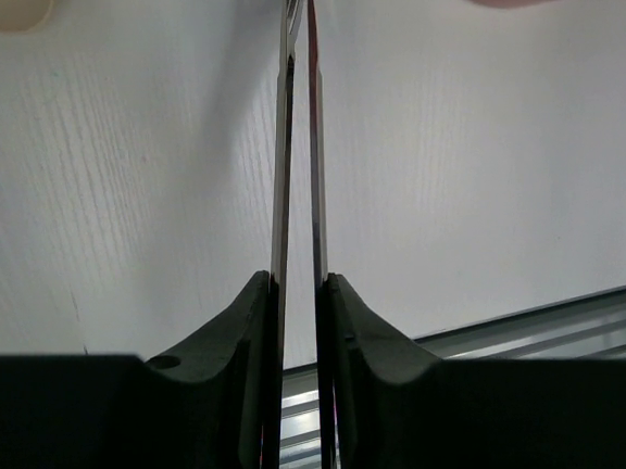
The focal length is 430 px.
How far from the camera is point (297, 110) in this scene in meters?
0.228

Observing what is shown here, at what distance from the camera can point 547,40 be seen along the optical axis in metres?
0.257

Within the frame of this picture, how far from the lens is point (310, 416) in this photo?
1.026ft

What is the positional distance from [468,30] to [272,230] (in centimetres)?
16.1

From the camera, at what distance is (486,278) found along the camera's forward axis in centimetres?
31.4

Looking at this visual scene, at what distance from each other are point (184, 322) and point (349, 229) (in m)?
0.115

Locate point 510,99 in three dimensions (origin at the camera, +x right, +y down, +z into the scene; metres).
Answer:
(0.124, -0.085, 0.265)

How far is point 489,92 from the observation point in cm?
25.9

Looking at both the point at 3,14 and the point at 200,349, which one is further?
the point at 3,14

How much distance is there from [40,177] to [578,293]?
15.40 inches

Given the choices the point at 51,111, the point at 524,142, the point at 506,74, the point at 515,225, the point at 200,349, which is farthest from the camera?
the point at 515,225

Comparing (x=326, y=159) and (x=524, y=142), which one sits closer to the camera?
(x=326, y=159)

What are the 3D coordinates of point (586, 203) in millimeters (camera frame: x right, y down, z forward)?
(204, -23, 316)

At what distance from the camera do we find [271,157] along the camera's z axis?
0.234 meters

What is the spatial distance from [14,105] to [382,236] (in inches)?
8.19

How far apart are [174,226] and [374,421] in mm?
193

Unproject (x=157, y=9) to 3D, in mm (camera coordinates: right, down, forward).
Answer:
(-72, -104, 192)

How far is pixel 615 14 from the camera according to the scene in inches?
10.42

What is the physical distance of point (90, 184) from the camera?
21.1 cm

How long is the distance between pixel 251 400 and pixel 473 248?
9.59 inches

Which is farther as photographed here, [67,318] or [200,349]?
[67,318]

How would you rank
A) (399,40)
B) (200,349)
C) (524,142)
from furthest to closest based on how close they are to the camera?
(524,142) > (399,40) > (200,349)

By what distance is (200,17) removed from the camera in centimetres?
19.9
